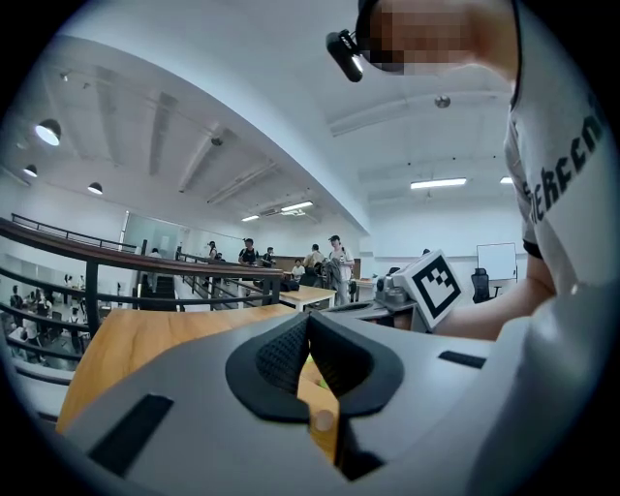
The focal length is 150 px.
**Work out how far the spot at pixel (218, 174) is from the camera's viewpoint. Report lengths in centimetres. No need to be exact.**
The spot at pixel (218, 174) sits about 366 centimetres away.

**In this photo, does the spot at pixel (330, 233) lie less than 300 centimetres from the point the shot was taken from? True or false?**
false

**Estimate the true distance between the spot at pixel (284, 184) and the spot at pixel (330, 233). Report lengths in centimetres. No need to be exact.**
I'd say 219 centimetres.

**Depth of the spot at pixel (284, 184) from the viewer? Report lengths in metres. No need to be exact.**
It's about 4.00 metres away.

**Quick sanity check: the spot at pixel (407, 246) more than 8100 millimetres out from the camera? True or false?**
false

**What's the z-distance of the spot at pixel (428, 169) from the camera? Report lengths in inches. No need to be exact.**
102 inches.

